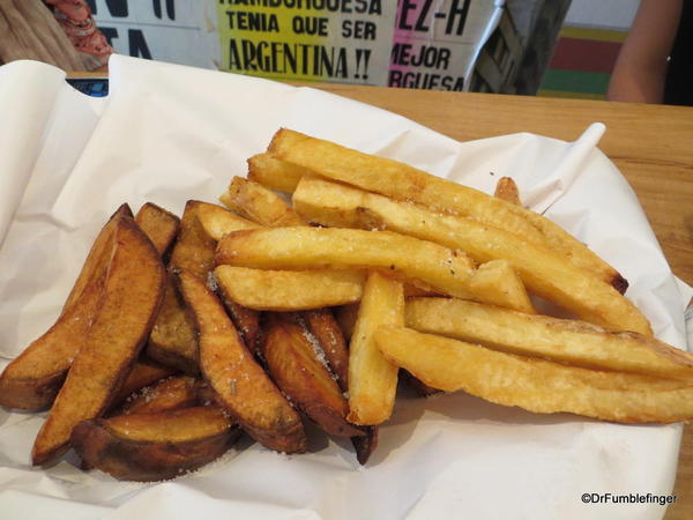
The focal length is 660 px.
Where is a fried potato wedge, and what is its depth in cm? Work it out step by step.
Position in the image: (481, 247)
Edges: (300, 182), (647, 320)
Apparent size = sqrt((647 - 300)^2 + (320 - 182)^2) = 373 px
Actual size: about 11.0 cm
Distance = focal length * actual size / apparent size = 660 * 11.0 / 373 = 19.5 cm
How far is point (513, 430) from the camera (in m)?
0.190
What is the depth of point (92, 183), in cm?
24.5
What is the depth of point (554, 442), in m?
0.184
